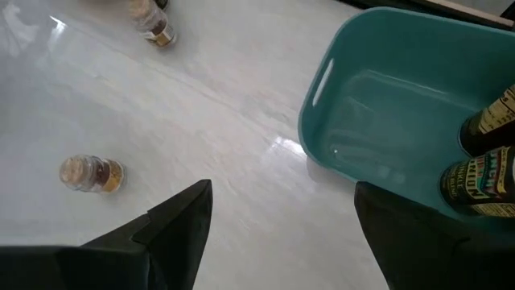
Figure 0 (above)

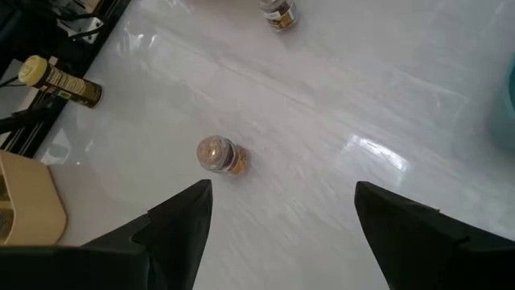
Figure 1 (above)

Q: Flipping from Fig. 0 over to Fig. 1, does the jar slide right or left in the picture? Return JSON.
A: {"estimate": "right"}
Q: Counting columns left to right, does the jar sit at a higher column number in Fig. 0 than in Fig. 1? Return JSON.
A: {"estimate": "no"}
